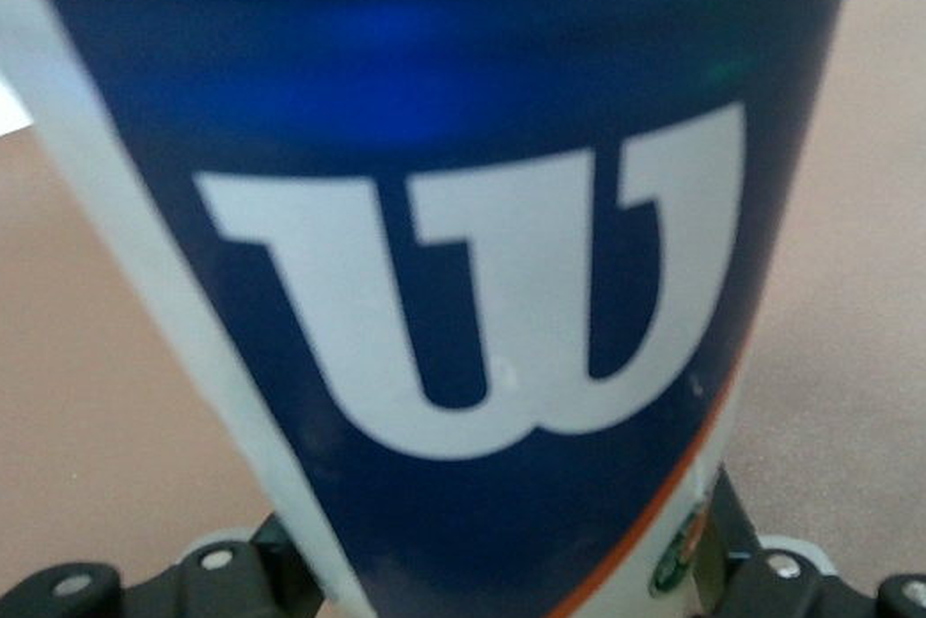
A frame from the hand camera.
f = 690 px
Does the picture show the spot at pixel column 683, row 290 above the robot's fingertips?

yes

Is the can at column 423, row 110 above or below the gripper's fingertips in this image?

above

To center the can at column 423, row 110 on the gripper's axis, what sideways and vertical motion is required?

0.1 inches to the left and 3.3 inches up

